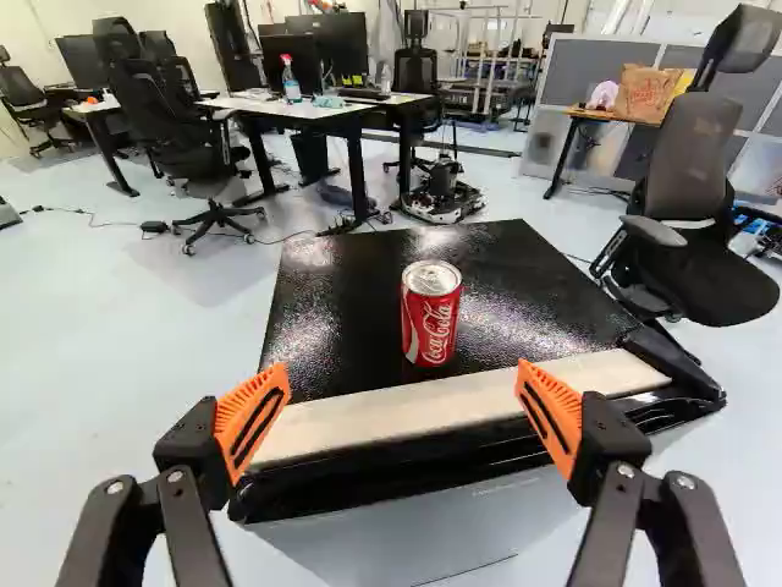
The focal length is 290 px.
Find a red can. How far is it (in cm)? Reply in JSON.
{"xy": [433, 318], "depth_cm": 26.6}
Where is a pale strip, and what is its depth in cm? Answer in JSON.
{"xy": [475, 398], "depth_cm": 28.6}
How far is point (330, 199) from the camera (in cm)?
272.7
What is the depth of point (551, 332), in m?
0.356
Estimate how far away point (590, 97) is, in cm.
258.7
